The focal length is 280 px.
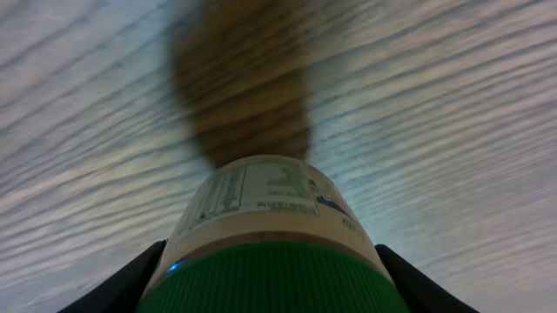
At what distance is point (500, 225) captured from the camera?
0.181 m

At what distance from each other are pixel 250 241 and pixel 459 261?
200 millimetres

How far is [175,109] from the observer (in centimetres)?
11.9

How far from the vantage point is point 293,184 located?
8.9 cm

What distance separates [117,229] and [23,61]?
9.1 cm

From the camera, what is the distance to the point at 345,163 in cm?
14.2

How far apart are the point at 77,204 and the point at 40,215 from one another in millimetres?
21

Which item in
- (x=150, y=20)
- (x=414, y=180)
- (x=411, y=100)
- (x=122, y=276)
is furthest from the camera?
(x=414, y=180)

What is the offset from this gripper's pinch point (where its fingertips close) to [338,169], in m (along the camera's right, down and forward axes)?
(0.032, -0.027, 0.049)

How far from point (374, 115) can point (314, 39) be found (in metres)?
0.045

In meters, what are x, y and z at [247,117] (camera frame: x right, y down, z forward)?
(-0.012, -0.016, 0.124)

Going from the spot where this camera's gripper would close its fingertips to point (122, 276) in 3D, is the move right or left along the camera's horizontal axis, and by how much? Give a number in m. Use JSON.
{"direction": "left", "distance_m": 0.038}

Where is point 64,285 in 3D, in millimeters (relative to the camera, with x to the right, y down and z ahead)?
(-133, 82, 176)

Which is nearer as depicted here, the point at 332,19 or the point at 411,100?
the point at 332,19

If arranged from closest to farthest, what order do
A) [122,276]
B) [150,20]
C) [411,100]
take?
[122,276]
[150,20]
[411,100]

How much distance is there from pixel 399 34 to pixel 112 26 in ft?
0.351

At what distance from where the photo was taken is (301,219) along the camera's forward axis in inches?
2.82

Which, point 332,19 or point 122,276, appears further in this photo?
point 332,19

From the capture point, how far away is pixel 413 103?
127 mm

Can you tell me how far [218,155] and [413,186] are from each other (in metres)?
0.107

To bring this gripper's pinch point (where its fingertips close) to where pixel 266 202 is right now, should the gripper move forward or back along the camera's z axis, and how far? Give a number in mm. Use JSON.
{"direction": "back", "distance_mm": 18}

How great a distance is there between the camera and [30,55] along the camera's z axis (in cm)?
10.3

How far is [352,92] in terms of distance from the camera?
12.1cm

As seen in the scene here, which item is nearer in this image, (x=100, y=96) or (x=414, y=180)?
(x=100, y=96)

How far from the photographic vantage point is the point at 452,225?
17.7 centimetres

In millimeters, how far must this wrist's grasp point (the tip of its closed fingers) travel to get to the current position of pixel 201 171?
62

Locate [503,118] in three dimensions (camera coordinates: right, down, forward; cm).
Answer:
(11.0, -1.8, 13.5)
